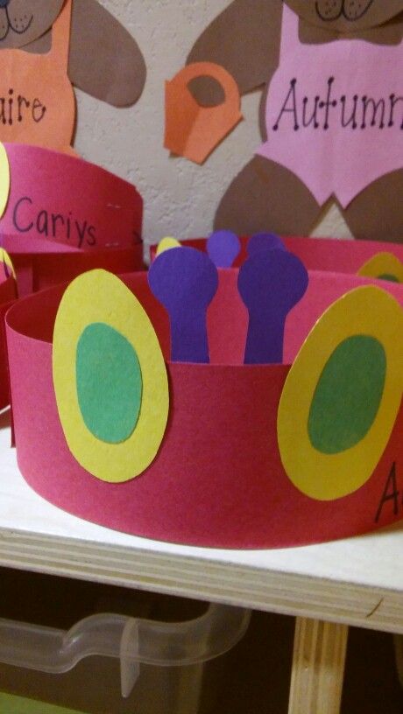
- Now determine: the orange paper shape on wall near column 197, row 118 or the green paper oval near column 348, row 395, which is farther from the camera?
- Between the green paper oval near column 348, row 395 and the orange paper shape on wall near column 197, row 118, the one that lies farther from the camera is the orange paper shape on wall.
- Tell me if the orange paper shape on wall near column 197, row 118 would slide into a 21 mm opening without touching the sides. Answer yes or no.
- no
- What's the grasp width for the green paper oval near column 348, row 395? (Unit: millimeters)
- Width-wise, the green paper oval near column 348, row 395 comes in at 27 mm.
- Let me know whether the purple paper shape near column 185, row 299 exceeds 60 mm in width. Answer yes or no.
- no
- What's the end-to-end length of the green paper oval near column 348, row 395? (Unit: millimeters)
- A ruler laid along the green paper oval near column 348, row 395 would read about 51 mm.
- From the green paper oval near column 348, row 395, how far is the purple paper shape near column 185, row 299? (Unit: millimeters)
- From the green paper oval near column 348, row 395 to the purple paper shape near column 185, row 299 it is 133 mm.
